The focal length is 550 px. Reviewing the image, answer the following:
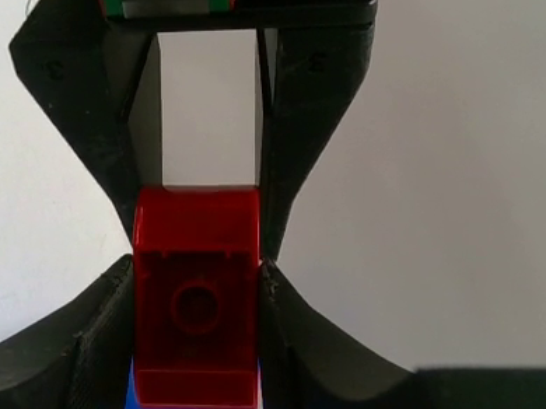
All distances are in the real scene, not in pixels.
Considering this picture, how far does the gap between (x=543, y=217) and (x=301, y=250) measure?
0.804ft

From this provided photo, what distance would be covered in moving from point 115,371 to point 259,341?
33mm

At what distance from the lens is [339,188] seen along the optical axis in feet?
2.037

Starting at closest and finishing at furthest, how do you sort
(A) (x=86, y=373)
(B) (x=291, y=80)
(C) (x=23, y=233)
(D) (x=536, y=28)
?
(A) (x=86, y=373) → (B) (x=291, y=80) → (C) (x=23, y=233) → (D) (x=536, y=28)

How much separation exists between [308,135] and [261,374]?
0.196 ft

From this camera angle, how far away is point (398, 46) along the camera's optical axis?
61.0 cm

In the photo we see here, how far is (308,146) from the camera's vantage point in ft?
0.471

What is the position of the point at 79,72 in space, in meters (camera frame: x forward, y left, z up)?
(0.127, 0.046, 0.032)

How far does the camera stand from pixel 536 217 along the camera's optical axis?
56.3cm

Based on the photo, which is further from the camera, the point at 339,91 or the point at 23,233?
the point at 23,233

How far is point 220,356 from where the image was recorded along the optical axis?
0.132 meters

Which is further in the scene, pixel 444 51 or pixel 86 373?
pixel 444 51

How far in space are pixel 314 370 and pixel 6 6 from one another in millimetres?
595

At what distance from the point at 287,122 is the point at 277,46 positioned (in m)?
0.020

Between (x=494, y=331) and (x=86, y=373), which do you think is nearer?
(x=86, y=373)

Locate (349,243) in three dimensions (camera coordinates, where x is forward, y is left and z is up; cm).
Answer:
(61.5, -8.3, -4.2)

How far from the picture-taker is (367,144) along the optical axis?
615mm

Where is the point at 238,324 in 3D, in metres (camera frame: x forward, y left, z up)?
(0.132, 0.008, -0.029)

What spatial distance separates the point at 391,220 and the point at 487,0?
0.807 feet

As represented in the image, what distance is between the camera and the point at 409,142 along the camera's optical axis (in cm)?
60.2

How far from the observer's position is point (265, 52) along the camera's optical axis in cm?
15.2

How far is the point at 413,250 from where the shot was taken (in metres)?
0.595

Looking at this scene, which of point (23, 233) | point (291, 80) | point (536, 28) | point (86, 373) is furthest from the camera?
point (536, 28)
